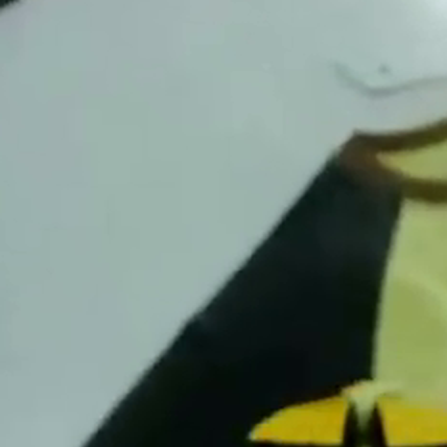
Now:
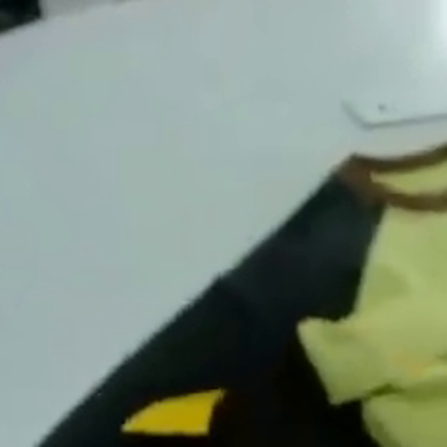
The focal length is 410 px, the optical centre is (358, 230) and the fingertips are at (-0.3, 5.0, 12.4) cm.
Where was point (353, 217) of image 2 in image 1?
[366, 214]
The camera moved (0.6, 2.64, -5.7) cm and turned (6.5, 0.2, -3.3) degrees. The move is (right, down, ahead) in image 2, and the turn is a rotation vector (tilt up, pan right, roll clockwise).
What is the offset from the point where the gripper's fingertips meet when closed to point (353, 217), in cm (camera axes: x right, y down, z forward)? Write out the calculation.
In image 1: (366, 214)
Lens distortion: small
Without the rotation = (366, 214) rotated by (-6.5, -0.2, 3.3) degrees = (364, 261)
Shift in y = 261 - 217 = 44 px
Pixels from centre = 261 - 230 = 31 px
Depth = (focal length * move down - pixels from centre * move ahead) / shift = (410 * 2.64 - 31 * (-5.7)) / 44 = (1082.4 - (-176.7)) / 44 = 1259.1 / 44 = 28.6 cm
Right of the camera = (x - centre x) * depth / focal length = (353 - 358) * 28.6 / 410 = -0.3 cm
Down from the camera = (y - centre y) * depth / focal length = (217 - 230) * 28.6 / 410 = -0.9 cm
From the fingertips = (right, down, depth) - fingertips = (-0.3, -0.9, 28.6) - (-0.3, 5.0, 12.4) = (0.0, -5.9, 16.2) cm
Would closing now pinch that exact spot? no
